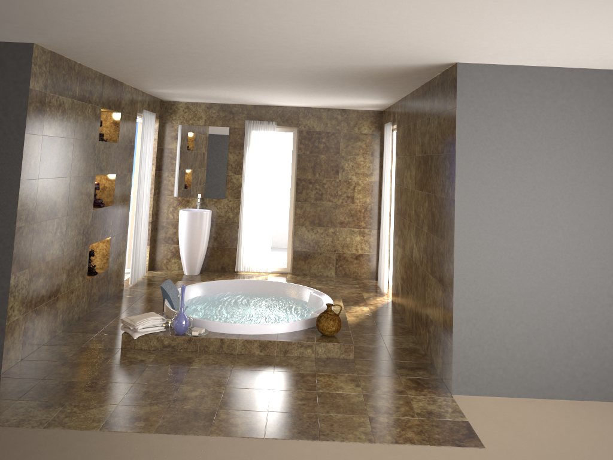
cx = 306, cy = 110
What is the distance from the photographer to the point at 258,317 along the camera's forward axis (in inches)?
206

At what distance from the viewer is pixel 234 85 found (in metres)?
5.91

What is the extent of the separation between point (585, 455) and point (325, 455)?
1559mm

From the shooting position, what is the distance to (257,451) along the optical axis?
9.73 feet

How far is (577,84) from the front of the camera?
407 centimetres

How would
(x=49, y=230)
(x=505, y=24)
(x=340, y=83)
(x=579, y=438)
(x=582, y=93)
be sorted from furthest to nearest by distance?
1. (x=340, y=83)
2. (x=49, y=230)
3. (x=582, y=93)
4. (x=579, y=438)
5. (x=505, y=24)

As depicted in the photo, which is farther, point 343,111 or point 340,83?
point 343,111

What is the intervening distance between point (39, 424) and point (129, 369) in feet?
2.96

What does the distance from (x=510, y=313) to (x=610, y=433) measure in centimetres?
89

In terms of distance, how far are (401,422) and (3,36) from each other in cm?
393

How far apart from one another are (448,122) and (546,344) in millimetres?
1807

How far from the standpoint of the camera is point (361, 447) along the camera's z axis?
10.0ft

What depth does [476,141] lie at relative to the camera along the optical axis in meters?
4.02

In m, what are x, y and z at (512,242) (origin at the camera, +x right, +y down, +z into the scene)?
(1.57, 1.01, 3.95)

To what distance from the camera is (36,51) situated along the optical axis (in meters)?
4.11

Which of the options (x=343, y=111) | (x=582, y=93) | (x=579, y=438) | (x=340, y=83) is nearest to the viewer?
(x=579, y=438)

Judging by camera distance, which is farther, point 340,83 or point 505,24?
point 340,83

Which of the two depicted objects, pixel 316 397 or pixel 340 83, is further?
pixel 340 83

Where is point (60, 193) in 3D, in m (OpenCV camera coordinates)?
(-2.20, 0.74, 4.64)

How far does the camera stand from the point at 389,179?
6.89 meters

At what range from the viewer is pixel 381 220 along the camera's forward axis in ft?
23.7

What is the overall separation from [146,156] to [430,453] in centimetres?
508

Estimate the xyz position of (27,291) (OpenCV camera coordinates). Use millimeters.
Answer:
(-2237, 1448, 4153)
